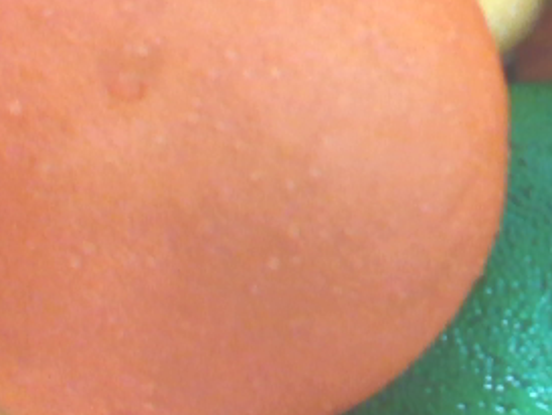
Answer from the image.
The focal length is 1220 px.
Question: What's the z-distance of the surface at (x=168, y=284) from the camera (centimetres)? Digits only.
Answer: 12.1

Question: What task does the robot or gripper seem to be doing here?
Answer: It may be moving in close to a round object to pick it up, though no gripper is in view.

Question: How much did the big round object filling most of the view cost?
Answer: I can't tell its price from a photo.

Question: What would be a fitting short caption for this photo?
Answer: Close-up of a speckled orange sphere on green

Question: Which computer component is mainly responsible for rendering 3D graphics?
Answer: The GPU (graphics processing unit)

